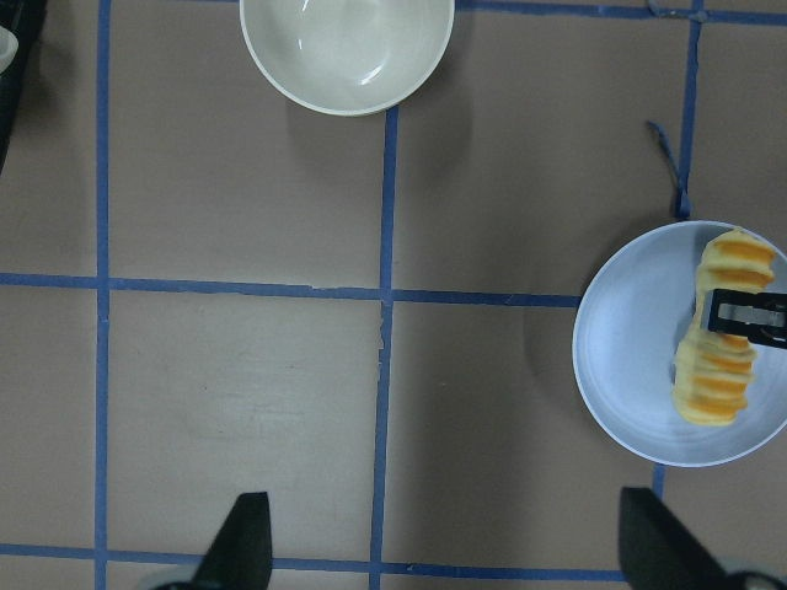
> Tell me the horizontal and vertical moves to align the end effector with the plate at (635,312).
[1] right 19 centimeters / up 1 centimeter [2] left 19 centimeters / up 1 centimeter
1
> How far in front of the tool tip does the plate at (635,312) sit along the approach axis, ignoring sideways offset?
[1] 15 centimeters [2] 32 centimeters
2
